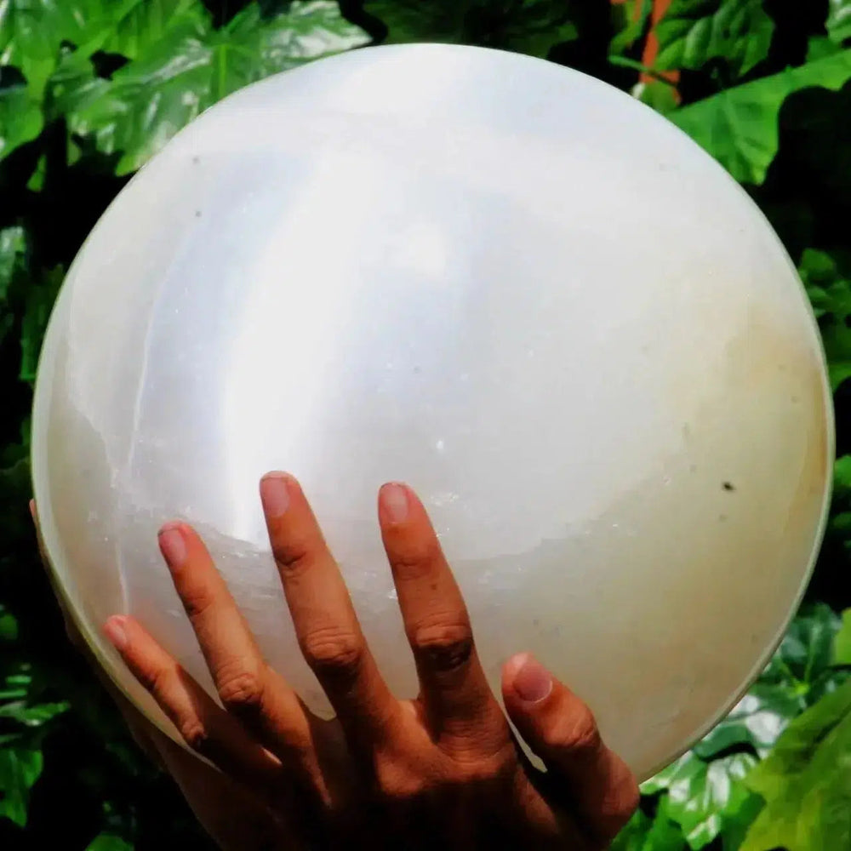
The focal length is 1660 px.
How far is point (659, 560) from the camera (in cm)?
52.5
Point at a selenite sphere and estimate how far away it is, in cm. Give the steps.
Pixel: (449, 379)
Edges: (62, 289), (825, 468)
Size in pixels = √((825 - 62)² + (468 - 289)²) = 784 px
Actual size ≈ 25.0 cm
Distance = focal length · actual size / size in pixels = 1660 · 25.0 / 784 = 52.9 cm
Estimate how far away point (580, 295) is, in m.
0.516
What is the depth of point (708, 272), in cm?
53.9
